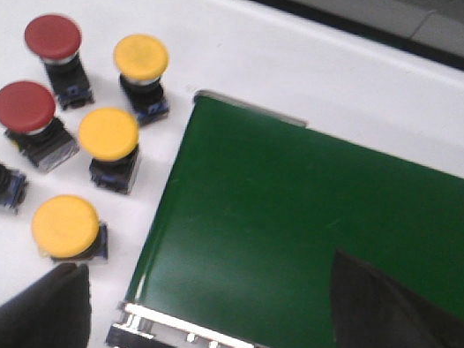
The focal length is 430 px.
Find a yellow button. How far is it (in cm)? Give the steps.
Pixel: (66, 221)
Edges: (32, 226), (99, 226)
Apparent span = 99 − 32 = 67 px
True span ≈ 3.8 cm
Depth = focal length × true span / apparent span = 430 × 3.8 / 67 = 24.4 cm
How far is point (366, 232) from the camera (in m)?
0.28
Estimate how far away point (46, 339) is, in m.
0.09
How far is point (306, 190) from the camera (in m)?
0.28
